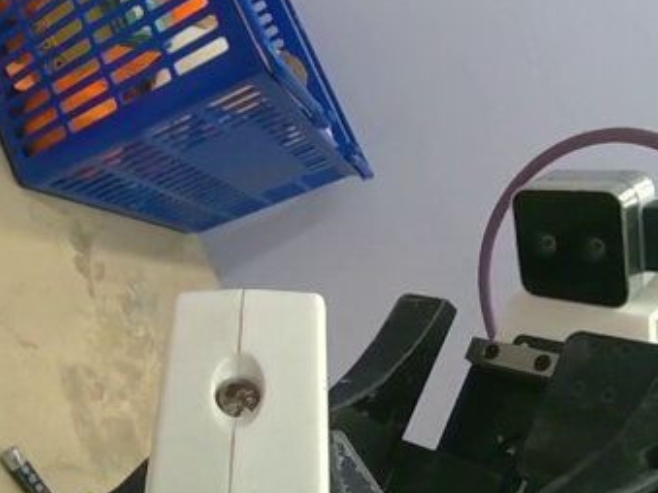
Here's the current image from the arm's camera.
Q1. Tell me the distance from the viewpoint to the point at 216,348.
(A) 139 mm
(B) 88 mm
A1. B

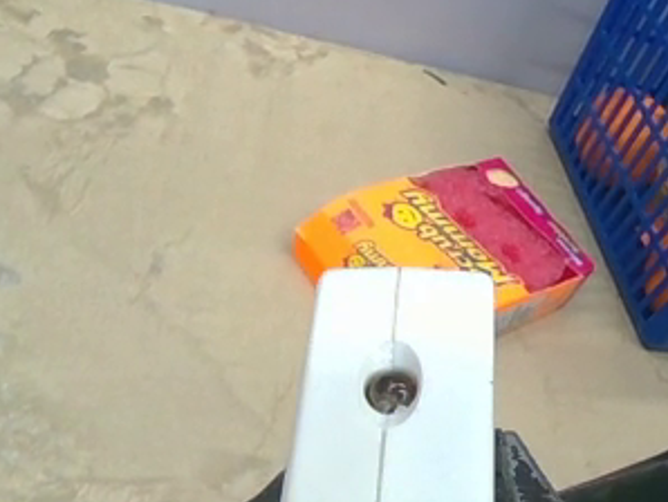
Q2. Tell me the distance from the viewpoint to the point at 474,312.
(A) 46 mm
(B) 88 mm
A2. B

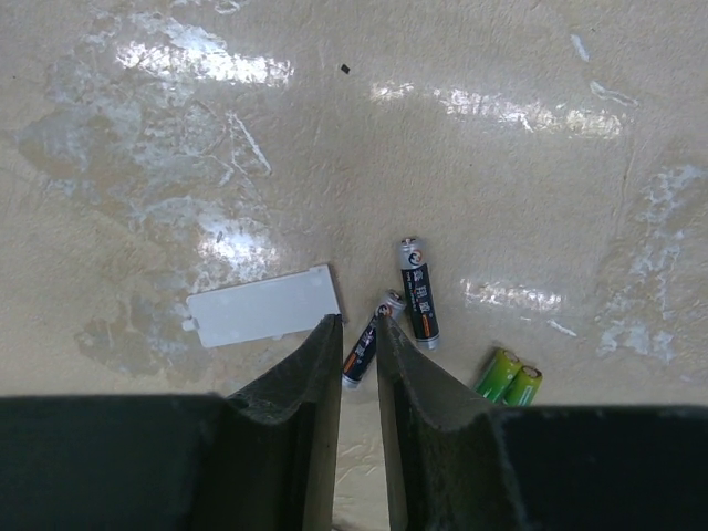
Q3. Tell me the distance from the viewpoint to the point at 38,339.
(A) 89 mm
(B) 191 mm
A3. B

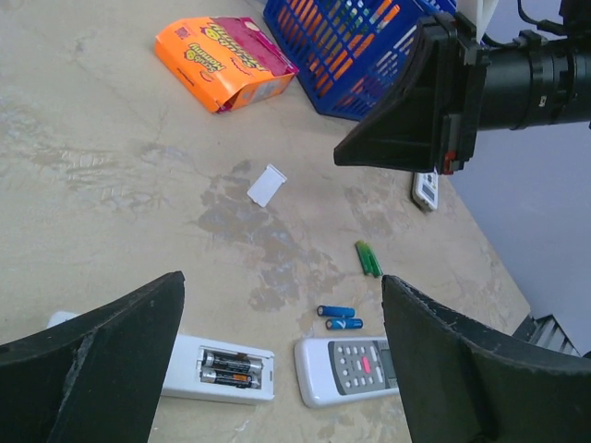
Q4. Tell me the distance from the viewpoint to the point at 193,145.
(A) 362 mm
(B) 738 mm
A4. A

